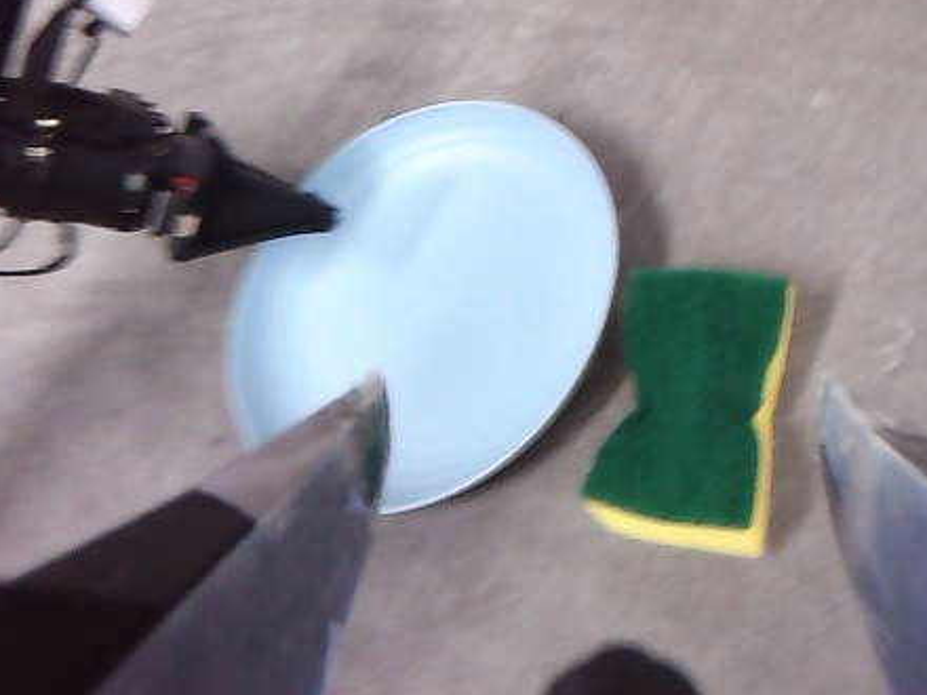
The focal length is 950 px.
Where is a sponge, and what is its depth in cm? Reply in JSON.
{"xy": [681, 477], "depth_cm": 34.2}
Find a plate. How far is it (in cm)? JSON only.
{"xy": [460, 276], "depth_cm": 46.0}
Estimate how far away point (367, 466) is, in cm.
11.7
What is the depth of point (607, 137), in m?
0.480
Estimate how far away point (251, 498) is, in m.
0.094
